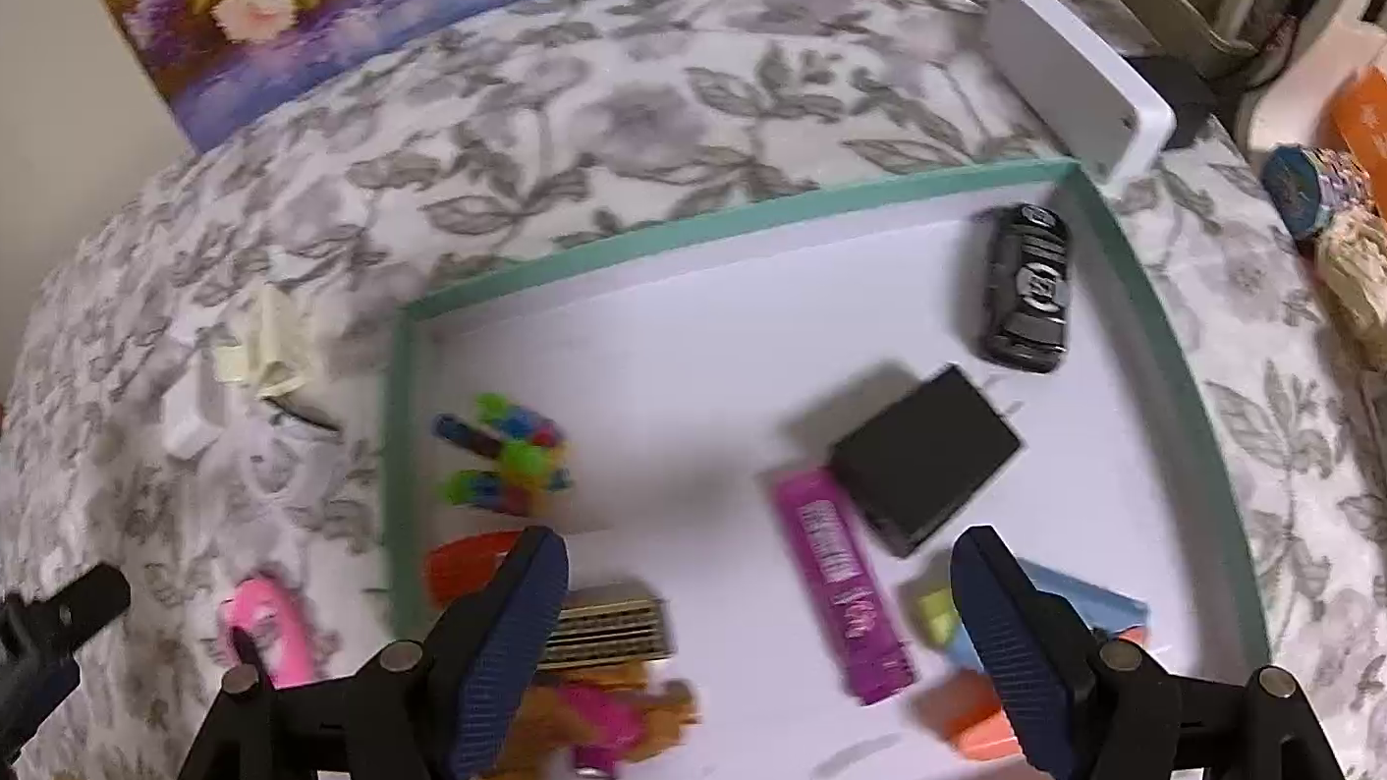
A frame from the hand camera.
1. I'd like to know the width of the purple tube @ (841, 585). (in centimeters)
Roughly 2.2 centimeters.
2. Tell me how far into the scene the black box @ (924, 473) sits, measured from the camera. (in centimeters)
Roughly 17.4 centimeters.
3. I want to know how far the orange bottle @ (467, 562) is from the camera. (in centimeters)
Roughly 18.1 centimeters.
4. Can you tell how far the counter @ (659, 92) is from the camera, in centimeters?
Roughly 28.7 centimeters.
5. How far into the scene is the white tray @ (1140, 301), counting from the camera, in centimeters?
Roughly 19.9 centimeters.
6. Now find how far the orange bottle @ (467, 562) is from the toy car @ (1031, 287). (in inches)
Roughly 8.5 inches.
